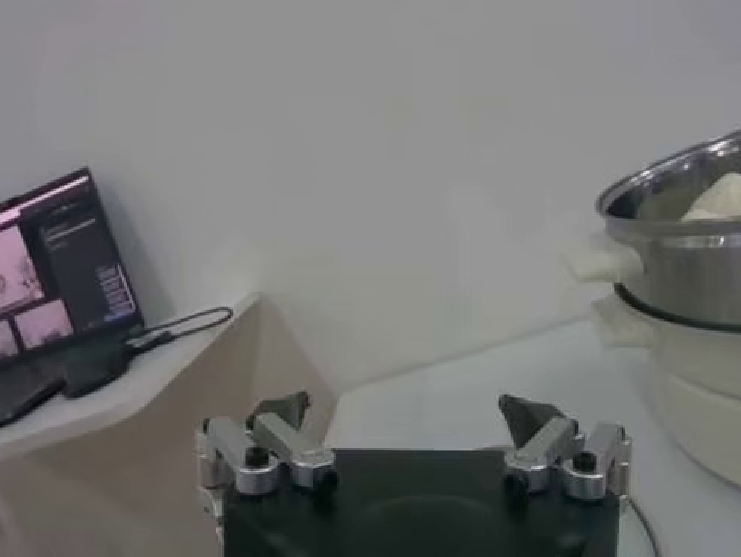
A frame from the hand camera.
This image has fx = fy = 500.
nearer item, the laptop vs the handle at (622,327) = The handle.
the handle at (622,327) width (real) = 3 cm.
direct distance the laptop at (24,273)–the handle at (622,327) = 83 cm.
